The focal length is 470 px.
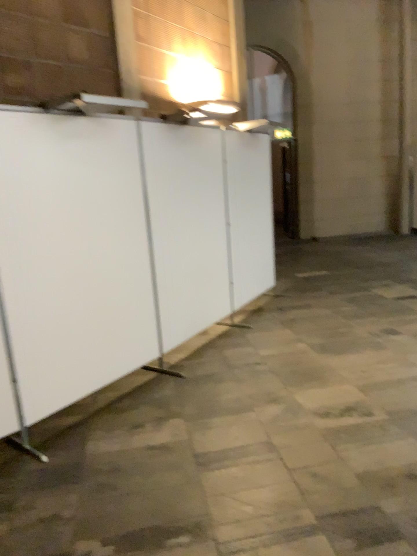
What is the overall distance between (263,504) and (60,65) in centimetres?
295

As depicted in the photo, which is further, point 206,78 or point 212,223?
point 206,78

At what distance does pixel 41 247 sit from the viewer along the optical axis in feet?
9.09

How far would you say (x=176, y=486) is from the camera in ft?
7.64

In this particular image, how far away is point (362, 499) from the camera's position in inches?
84.6

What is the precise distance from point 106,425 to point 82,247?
1.16m

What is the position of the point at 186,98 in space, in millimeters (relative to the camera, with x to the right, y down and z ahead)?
(-213, -1684, 4387)

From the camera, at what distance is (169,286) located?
3795 mm

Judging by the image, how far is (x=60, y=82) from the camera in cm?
315

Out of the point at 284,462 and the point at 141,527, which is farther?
the point at 284,462

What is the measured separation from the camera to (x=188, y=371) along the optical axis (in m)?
3.73

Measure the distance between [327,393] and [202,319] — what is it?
1.49 m

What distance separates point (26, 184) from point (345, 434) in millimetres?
2320

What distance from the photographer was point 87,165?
3.01 m

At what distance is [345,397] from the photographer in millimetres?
3096

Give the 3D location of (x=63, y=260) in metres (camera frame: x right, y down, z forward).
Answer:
(-0.91, -0.10, 2.91)

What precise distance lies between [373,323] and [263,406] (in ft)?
6.06

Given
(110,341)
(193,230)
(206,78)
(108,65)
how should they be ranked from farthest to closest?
(206,78), (193,230), (108,65), (110,341)

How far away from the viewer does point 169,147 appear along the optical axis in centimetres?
373

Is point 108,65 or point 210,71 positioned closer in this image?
point 108,65

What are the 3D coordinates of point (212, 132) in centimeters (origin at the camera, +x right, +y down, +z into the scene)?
(3, -133, 432)

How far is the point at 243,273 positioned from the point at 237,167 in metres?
1.11

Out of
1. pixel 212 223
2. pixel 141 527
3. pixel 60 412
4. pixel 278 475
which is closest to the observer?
pixel 141 527
